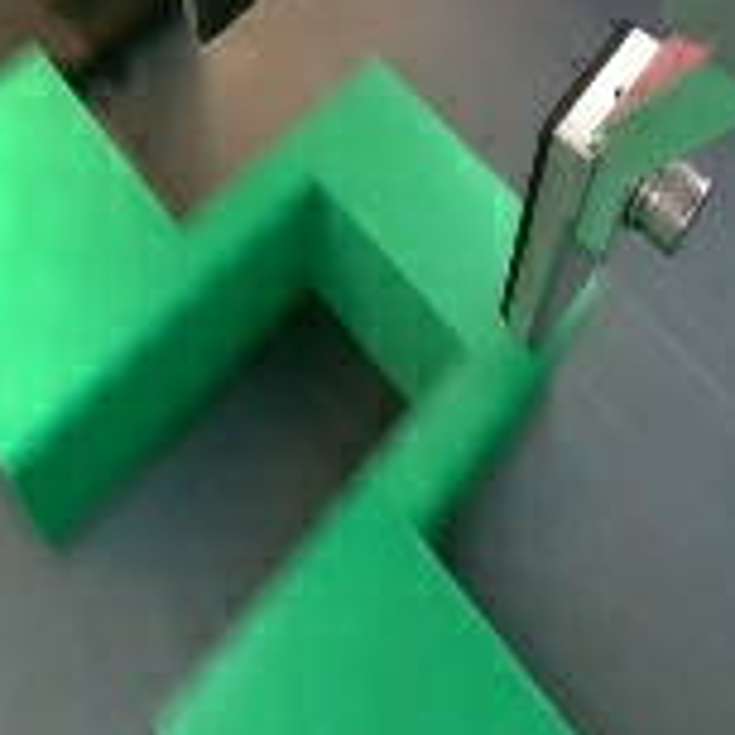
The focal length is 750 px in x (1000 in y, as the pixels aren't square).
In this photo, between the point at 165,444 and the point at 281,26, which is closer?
the point at 165,444

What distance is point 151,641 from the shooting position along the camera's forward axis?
0.14m

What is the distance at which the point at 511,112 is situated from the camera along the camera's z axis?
8.02 inches

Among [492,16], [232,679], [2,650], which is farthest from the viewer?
[492,16]

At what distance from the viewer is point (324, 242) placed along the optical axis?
0.529 ft

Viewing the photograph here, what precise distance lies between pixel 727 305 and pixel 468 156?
7.7 cm

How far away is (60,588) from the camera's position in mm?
145

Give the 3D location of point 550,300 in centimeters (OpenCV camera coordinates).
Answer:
(3.3, -0.9, 13.8)

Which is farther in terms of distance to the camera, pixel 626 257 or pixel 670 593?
pixel 626 257

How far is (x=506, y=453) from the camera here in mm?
166

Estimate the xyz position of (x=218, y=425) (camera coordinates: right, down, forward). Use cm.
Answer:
(-3.2, 0.9, 16.1)

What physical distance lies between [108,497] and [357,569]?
6.0 cm

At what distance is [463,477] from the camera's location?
13.6 cm

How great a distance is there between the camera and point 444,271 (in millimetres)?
145

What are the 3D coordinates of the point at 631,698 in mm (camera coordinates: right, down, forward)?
(50, 47, 150)

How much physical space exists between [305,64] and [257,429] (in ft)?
0.28

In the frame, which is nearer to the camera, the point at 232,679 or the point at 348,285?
the point at 232,679

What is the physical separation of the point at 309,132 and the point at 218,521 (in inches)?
2.48

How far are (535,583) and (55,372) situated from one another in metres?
0.10

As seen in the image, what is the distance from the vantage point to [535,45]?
0.21 meters

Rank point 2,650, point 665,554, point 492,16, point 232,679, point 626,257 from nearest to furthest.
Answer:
point 232,679, point 2,650, point 665,554, point 626,257, point 492,16

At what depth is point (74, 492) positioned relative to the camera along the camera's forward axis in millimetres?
142

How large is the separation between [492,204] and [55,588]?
103 millimetres
